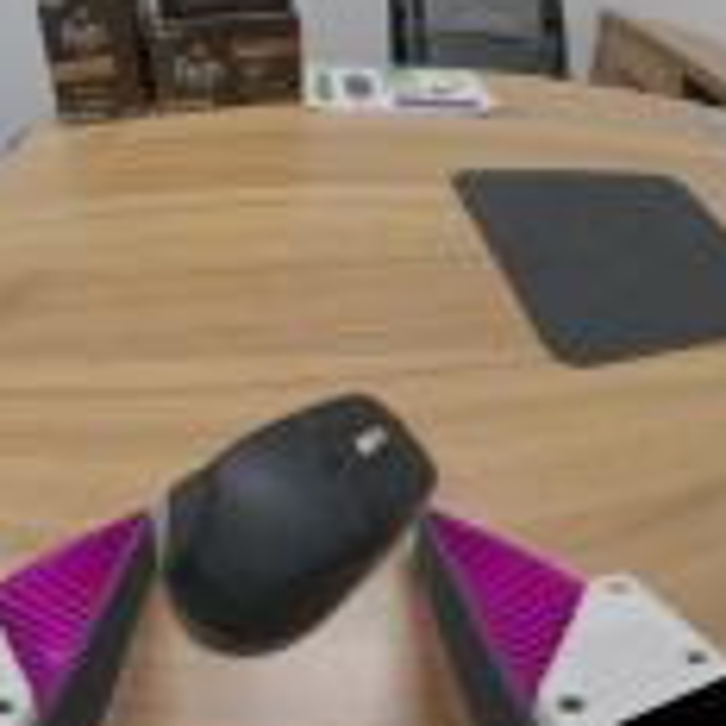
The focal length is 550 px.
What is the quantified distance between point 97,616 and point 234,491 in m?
0.080

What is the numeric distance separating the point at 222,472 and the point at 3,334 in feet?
0.644

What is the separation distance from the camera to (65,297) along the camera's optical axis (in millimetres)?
299

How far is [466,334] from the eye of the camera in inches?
11.75

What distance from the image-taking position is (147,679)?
6.58 inches

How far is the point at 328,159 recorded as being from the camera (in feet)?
1.391

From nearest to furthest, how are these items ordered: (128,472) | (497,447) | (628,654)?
1. (628,654)
2. (128,472)
3. (497,447)

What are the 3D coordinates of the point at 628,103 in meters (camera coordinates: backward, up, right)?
(-0.604, 0.329, 0.366)

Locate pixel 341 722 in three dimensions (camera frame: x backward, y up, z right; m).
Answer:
(-0.165, -0.130, -0.003)

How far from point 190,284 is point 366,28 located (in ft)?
5.089

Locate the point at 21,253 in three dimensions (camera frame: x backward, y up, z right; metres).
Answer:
(-0.326, 0.074, -0.238)

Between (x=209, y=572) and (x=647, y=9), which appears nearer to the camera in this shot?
(x=209, y=572)

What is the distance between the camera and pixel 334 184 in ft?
1.299

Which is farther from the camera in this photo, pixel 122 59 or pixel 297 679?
pixel 122 59

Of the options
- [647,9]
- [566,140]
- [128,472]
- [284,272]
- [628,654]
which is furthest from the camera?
[647,9]

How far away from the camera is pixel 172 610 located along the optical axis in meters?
0.188

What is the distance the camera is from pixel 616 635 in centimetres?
8.9

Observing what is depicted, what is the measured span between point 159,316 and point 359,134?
26.8 centimetres

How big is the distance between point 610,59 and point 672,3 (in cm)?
67.3

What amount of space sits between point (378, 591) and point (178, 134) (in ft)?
1.395

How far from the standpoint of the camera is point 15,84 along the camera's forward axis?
1418mm

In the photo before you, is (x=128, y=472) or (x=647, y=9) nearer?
(x=128, y=472)

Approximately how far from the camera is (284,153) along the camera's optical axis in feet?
1.408
